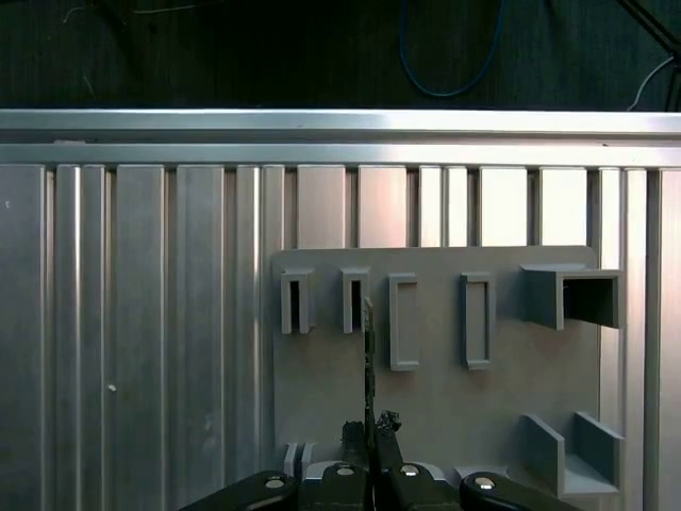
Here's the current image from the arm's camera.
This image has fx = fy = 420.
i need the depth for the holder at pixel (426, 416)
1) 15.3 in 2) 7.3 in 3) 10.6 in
3
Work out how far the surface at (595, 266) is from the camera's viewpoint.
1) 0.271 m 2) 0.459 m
1
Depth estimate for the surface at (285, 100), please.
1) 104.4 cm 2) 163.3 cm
1
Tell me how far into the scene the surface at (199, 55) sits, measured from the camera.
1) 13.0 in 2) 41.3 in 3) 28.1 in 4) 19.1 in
2
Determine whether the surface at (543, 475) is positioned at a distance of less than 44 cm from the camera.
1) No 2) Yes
2
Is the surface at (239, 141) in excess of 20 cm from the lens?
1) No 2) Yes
2
